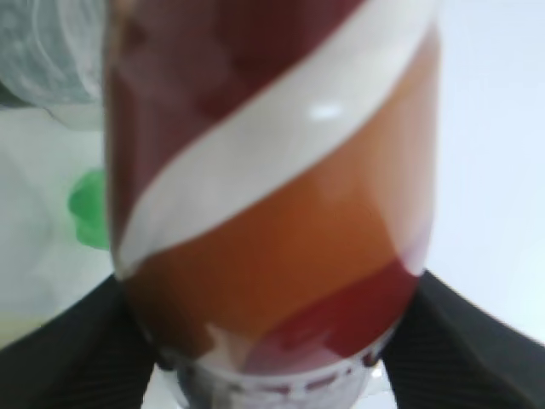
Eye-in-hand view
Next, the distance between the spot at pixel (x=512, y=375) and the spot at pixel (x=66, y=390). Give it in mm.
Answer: 68 mm.
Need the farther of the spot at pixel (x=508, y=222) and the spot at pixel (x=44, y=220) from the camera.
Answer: The spot at pixel (x=508, y=222).
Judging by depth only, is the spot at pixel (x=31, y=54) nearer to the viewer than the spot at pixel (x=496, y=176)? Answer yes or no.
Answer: Yes.
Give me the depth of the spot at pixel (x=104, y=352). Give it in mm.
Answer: 78 mm.
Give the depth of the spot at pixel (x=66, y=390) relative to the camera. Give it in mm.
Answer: 66 mm.
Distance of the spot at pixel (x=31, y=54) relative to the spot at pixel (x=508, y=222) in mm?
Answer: 450 mm.
